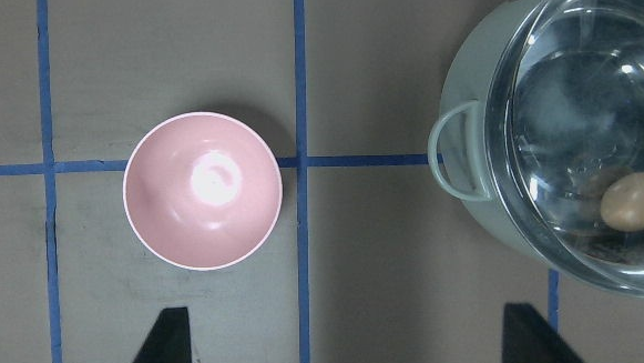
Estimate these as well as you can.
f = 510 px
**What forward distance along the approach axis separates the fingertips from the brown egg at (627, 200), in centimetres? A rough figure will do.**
26 centimetres

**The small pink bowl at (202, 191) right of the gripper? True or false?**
false

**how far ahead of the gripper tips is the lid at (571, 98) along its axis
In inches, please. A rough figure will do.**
11 inches

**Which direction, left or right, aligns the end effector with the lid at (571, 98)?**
right

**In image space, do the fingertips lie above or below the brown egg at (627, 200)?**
below

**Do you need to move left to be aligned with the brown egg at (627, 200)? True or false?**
false

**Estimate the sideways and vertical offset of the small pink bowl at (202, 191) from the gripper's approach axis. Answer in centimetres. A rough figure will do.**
11 centimetres left, 3 centimetres down

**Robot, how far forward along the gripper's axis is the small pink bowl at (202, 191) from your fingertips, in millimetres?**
320 millimetres

